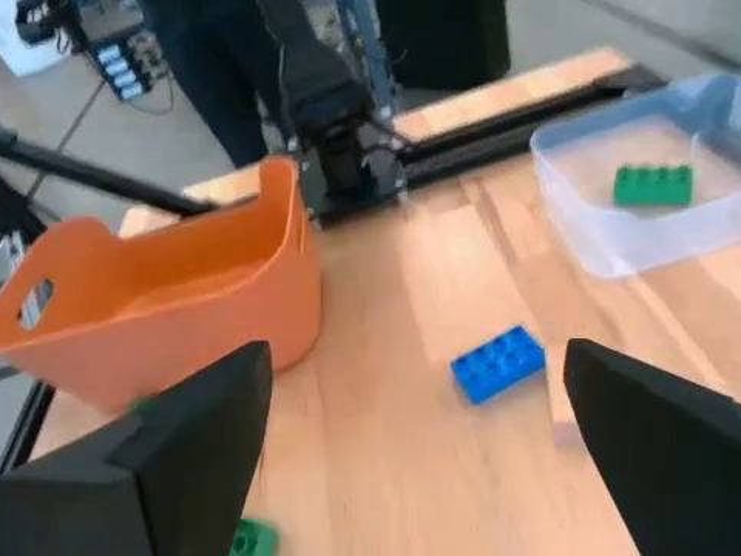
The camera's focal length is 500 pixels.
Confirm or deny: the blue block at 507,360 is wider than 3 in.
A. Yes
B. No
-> B
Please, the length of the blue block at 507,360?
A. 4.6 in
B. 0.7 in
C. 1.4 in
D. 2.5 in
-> D
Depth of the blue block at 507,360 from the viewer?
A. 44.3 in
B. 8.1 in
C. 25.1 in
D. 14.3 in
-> D
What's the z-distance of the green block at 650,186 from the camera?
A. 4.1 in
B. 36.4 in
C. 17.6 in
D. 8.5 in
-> C
